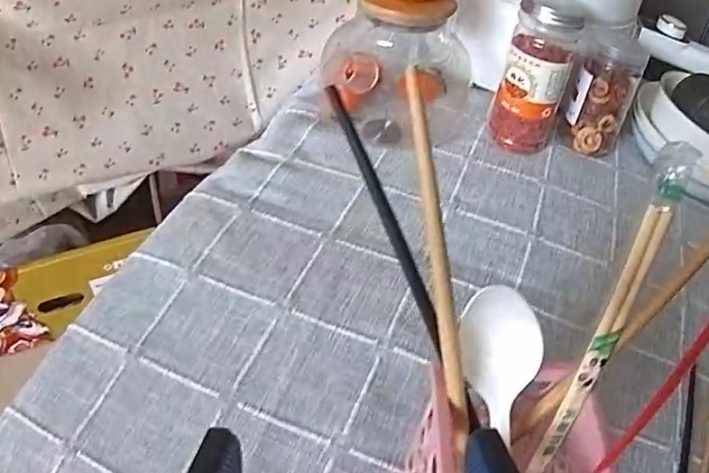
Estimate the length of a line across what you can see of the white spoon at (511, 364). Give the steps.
Physical size ≈ 3.2 cm
Edge pixels: (463, 371), (542, 360)
Size in pixels = √((542 − 463)² + (371 − 360)²) = 80 px
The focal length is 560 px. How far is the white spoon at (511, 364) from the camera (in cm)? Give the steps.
Distance = focal length × physical size ÷ size in pixels = 560 × 3.2 ÷ 80 = 22.4 cm
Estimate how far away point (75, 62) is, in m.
0.487
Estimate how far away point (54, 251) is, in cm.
54.4
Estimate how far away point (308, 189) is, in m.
0.427
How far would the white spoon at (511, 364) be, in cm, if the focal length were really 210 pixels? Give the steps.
Distance = focal length × physical size ÷ size in pixels = 210 × 3.2 ÷ 80 = 8.4 cm
